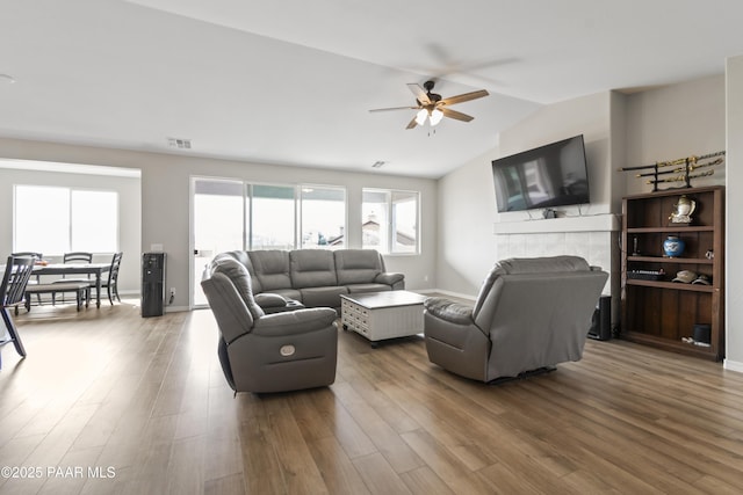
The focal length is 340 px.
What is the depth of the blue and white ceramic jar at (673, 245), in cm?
378.7
